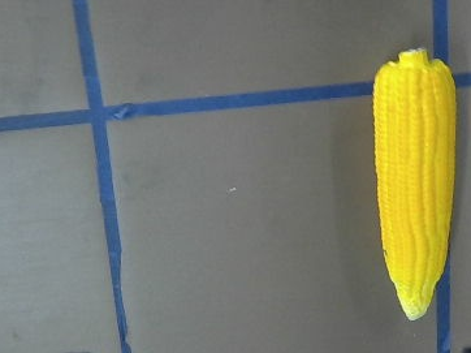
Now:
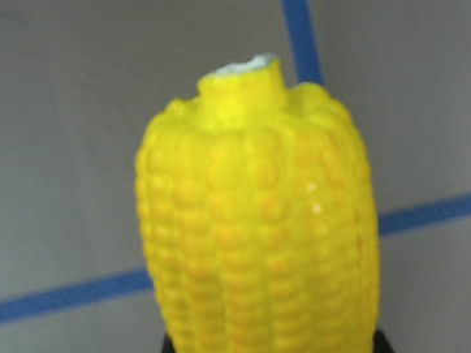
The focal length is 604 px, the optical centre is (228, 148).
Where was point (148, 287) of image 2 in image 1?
[318, 99]
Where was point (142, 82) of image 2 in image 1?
out of view
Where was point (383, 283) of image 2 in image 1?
[462, 118]
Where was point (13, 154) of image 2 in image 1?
[254, 2]
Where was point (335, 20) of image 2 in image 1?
out of view
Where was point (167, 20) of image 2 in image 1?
out of view
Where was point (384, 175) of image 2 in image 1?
out of view
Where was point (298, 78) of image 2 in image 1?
out of view
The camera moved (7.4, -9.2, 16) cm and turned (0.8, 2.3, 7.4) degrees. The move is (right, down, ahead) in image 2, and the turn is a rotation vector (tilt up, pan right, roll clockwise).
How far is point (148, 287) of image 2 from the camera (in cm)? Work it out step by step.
In image 1: (318, 99)
Lens distortion: small
Without the rotation = (318, 99) rotated by (-0.8, -2.3, -7.4) degrees = (287, 98)
Shift in y = 98 - 287 = -189 px
Pixels from centre = 98 - 148 = -50 px
Depth = (focal length * move down - pixels from centre * move ahead) / shift = (604 * (-9.2) - (-50) * 16) / (-189) = (-5556.8 - (-800)) / (-189) = -4756.8 / (-189) = 25.2 cm
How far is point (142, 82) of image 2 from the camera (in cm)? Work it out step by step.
In image 1: out of view, so can't triangulate
Depth: about 23.6 cm
